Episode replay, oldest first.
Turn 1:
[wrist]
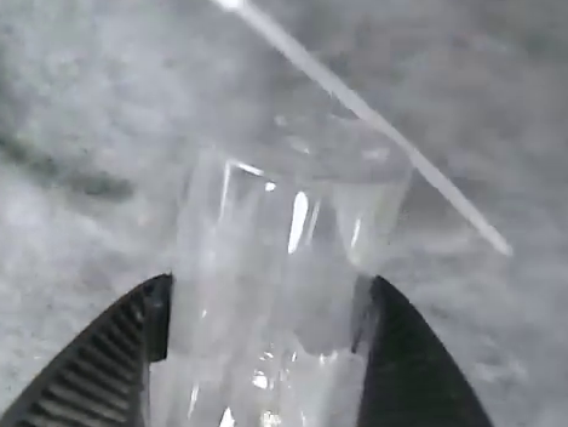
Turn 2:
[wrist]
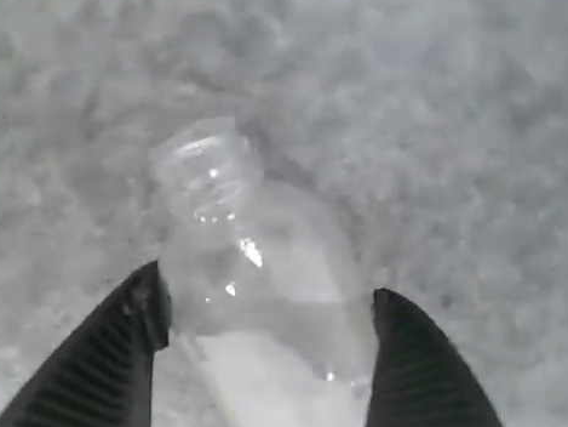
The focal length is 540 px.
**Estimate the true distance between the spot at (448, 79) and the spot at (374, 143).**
2 cm

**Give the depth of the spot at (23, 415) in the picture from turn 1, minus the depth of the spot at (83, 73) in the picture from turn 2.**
-3 cm

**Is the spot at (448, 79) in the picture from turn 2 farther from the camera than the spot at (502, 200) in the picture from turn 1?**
no

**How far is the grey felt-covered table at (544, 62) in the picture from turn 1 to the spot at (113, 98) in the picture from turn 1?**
10 cm

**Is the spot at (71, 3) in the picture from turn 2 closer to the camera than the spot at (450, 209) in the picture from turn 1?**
yes

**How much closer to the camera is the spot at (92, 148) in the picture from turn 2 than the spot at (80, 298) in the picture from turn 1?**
3 cm

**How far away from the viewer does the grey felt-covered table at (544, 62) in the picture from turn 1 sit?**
13 cm

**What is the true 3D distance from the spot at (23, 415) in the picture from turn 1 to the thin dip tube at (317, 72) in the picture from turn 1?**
9 cm

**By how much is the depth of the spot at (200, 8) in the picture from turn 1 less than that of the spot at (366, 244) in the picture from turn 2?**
2 cm

